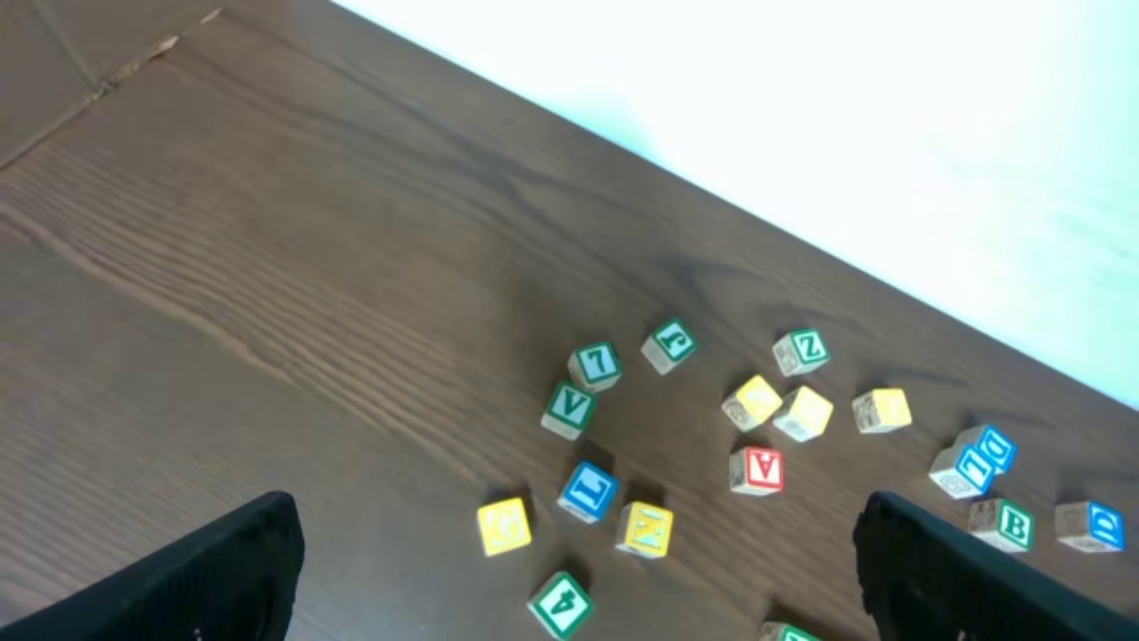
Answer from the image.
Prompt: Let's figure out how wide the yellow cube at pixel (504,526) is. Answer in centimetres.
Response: Just about 3.0 centimeters.

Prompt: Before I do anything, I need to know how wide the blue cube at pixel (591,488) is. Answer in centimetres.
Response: Looks like 3.3 centimeters.

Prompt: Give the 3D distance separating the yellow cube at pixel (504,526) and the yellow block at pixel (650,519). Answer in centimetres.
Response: Roughly 10.1 centimeters.

